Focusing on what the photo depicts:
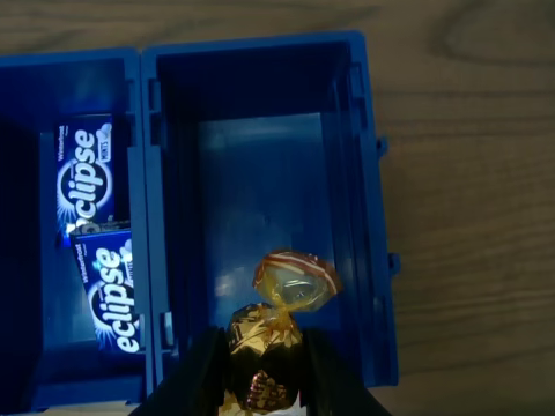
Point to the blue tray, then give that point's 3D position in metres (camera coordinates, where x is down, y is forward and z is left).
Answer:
[148,173], at (-0.014, 0.159, 0.054)

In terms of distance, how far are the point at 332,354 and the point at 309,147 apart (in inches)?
7.05

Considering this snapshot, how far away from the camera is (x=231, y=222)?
23.6 cm

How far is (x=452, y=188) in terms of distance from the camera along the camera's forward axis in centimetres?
24.8

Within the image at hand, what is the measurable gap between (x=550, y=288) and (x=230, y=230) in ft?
0.679

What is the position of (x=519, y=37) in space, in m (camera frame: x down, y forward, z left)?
(-0.117, 0.262, -0.166)

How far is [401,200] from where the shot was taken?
0.245 meters

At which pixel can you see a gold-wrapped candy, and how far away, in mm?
(293, 283), 85 mm

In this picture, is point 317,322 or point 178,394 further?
point 317,322

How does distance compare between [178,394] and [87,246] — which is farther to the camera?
[87,246]

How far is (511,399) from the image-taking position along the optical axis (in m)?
0.233

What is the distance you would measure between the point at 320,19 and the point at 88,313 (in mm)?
242

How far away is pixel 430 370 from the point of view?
233 mm

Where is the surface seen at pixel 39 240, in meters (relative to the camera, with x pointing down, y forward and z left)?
(0.020, 0.228, 0.146)

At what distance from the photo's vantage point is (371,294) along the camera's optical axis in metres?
0.160

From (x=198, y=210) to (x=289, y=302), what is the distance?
0.149 metres

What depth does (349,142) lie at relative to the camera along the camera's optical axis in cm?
17.9

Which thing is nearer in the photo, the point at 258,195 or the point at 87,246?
the point at 87,246

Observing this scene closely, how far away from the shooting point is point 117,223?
0.649ft
